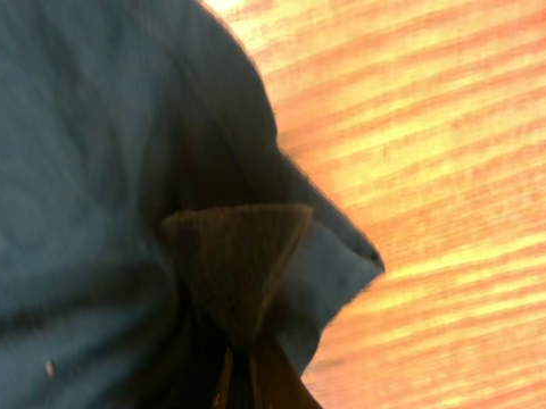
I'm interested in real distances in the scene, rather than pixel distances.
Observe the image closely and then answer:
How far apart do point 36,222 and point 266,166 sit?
91mm

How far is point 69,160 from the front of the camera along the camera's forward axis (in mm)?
132

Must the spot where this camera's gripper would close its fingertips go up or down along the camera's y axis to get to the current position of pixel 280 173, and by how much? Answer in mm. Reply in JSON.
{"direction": "up", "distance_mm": 47}

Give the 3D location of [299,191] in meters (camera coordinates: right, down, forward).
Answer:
(0.010, -0.005, 0.149)

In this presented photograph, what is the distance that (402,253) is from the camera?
0.160 meters

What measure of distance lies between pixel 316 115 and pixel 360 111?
18 mm

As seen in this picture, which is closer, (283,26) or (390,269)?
(283,26)

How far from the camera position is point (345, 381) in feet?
0.539

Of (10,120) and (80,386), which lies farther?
(80,386)

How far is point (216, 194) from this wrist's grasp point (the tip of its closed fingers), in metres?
0.065

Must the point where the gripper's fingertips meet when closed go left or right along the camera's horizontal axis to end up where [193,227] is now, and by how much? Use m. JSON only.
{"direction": "left", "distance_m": 0.023}

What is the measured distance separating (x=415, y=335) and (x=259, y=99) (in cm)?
12.2

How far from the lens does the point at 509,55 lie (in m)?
0.156

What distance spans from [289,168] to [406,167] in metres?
0.049

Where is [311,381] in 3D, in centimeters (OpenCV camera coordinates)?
(1.6, 7.7, 16.1)

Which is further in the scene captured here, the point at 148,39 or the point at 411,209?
the point at 411,209

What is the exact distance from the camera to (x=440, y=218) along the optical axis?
0.530 ft

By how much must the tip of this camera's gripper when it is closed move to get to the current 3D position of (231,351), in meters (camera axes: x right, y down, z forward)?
(0.000, -0.005, -0.020)

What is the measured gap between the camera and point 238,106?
141mm

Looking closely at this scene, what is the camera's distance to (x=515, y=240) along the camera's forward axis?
169 millimetres

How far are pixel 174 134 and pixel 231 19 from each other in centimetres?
4.7

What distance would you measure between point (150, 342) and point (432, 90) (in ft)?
0.507

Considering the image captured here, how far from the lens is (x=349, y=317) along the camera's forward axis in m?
0.160

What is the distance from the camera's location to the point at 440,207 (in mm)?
161

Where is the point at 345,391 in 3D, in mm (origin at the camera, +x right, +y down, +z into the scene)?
(31, 82, 165)
